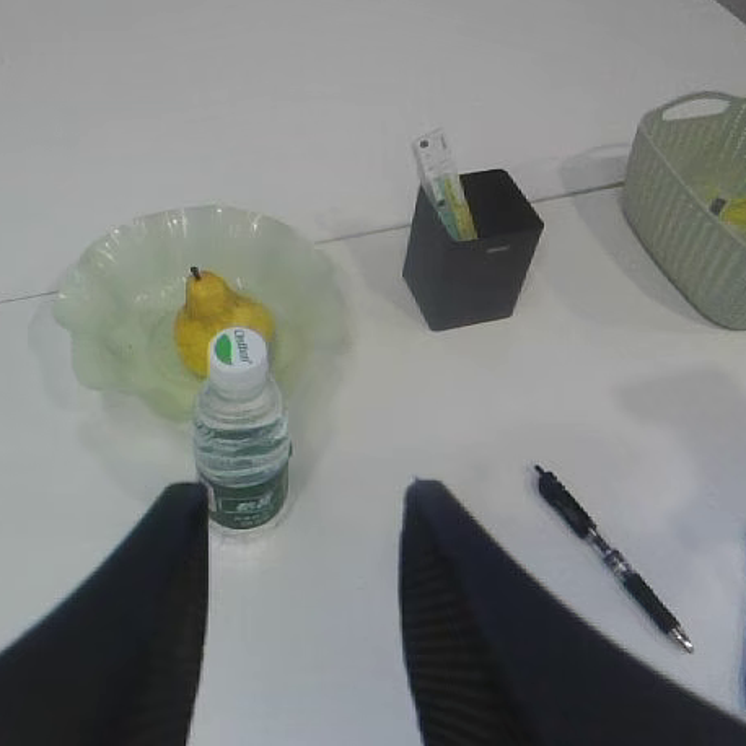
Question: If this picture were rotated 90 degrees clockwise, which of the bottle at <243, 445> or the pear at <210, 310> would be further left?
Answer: the bottle

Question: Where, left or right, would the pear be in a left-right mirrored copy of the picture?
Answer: right

